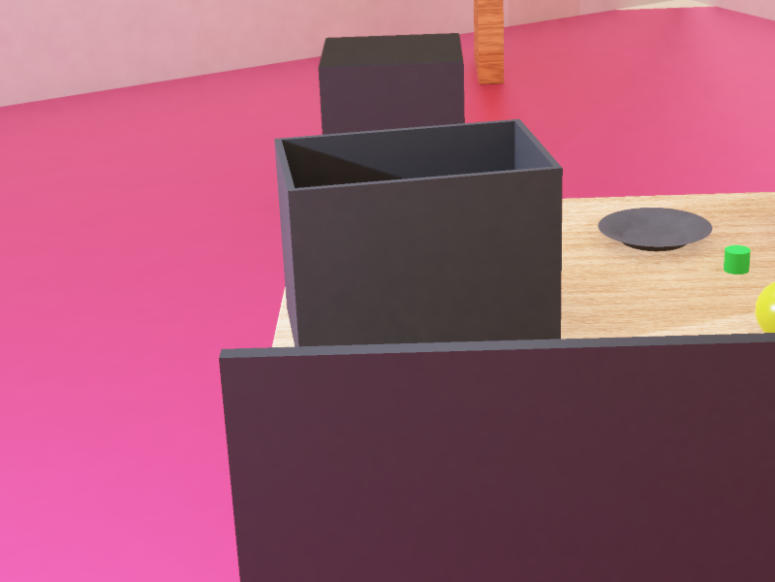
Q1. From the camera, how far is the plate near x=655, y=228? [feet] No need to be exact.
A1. The depth is 6 feet.

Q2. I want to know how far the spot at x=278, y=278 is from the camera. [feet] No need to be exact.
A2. Depth: 11 feet.

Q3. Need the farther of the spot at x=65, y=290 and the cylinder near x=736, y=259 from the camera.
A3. the spot at x=65, y=290

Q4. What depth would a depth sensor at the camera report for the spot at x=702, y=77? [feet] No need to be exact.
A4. Close to 17 feet.

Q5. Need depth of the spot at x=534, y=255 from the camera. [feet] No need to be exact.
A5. Depth: 5 feet.

